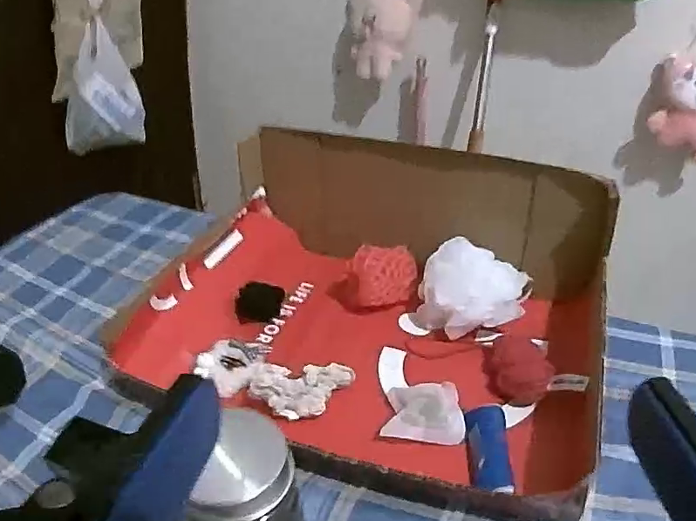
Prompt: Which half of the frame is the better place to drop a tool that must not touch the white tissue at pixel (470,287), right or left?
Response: left

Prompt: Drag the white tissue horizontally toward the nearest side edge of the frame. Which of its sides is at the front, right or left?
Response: right

